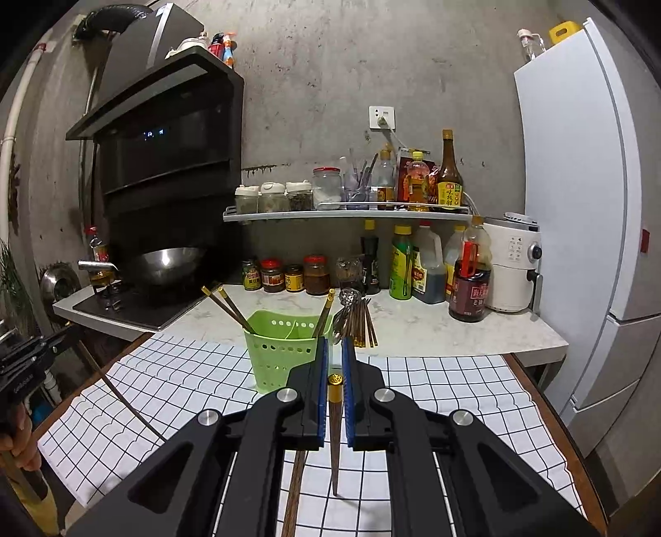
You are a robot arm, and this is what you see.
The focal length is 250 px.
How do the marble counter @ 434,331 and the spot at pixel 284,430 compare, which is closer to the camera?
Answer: It looks like the spot at pixel 284,430 is nearer.
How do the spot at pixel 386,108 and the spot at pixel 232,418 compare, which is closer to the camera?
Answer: It looks like the spot at pixel 232,418 is nearer.
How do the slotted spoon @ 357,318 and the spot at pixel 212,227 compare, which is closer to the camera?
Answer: It looks like the slotted spoon @ 357,318 is nearer.
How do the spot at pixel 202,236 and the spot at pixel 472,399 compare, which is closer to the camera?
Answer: It looks like the spot at pixel 472,399 is nearer.
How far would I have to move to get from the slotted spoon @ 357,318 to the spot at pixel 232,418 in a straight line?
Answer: ~61.9 centimetres
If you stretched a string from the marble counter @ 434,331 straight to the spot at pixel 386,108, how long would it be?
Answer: About 73.7 centimetres, straight-line.
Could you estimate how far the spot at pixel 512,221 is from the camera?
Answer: About 60.5 centimetres.
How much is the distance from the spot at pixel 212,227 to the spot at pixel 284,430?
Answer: Around 98.5 centimetres.
